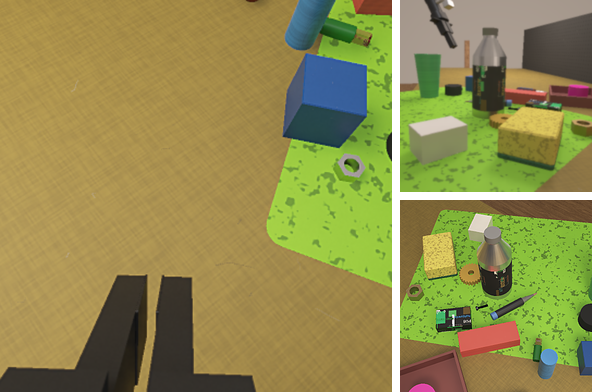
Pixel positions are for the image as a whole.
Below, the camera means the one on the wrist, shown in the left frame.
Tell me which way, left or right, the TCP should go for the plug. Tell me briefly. The answer is right.
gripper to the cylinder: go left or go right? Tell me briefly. The cylinder? right.
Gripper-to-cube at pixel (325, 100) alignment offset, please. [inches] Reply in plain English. 4.4 inches to the right and 3.0 inches up, then it's aligned.
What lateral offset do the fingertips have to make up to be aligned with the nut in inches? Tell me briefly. Looks like 5.6 inches to the right.
